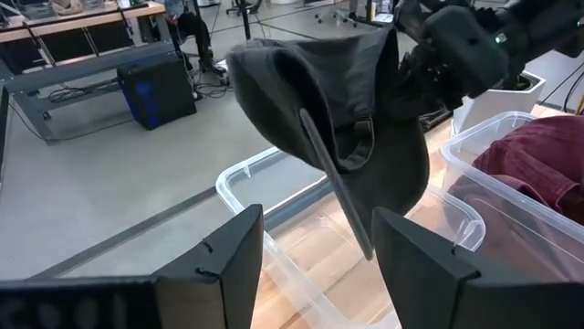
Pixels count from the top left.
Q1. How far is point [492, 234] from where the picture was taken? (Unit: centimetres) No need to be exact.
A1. 36 cm

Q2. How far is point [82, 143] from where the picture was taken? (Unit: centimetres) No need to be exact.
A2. 239 cm

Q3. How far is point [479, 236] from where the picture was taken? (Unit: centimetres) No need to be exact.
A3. 27 cm

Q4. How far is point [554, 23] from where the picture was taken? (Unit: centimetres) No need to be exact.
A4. 23 cm

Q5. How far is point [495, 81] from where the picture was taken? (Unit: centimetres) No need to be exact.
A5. 19 cm

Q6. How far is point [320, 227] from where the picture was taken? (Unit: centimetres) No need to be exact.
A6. 48 cm

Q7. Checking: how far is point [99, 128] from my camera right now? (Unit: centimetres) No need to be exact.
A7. 258 cm

